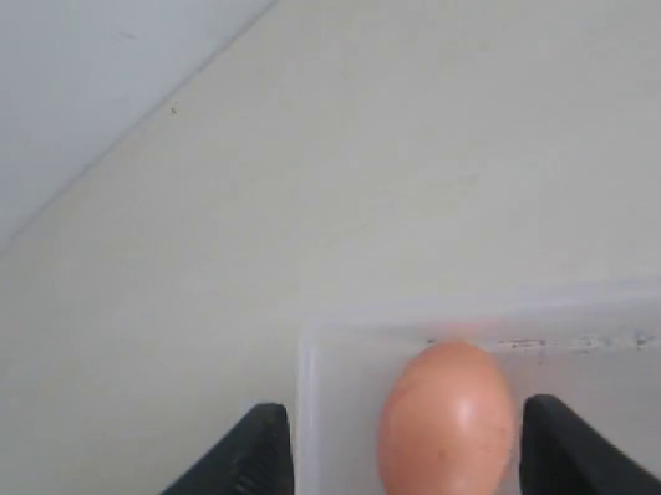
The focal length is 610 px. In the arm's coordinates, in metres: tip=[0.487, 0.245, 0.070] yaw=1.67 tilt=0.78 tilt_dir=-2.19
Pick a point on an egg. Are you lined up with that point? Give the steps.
Egg: at (447, 435)
Going straight down, the gripper lands at: (577, 410)
Offset right in the image ~ -0.021 m
Offset up in the image ~ -0.005 m
Image right, in the arm's axes = (cos(yaw), sin(yaw)) = (cos(1.67), sin(1.67)) = (-0.099, 0.995)
Image up, in the arm's axes = (-sin(yaw), cos(yaw)) = (-0.995, -0.099)
Move = offset right * image right + offset up * image up = -0.021 * (-0.099, 0.995) + (-0.005) * (-0.995, -0.099) = (0.007, -0.020) m
New position = tip + move = (0.487, 0.245) + (0.007, -0.020) = (0.494, 0.225) m
Length of the move = sqrt(0.007**2 + (-0.020)**2) = 0.021 m
Lined up (within 0.02 m)? 0.021 >= 0.02, so no
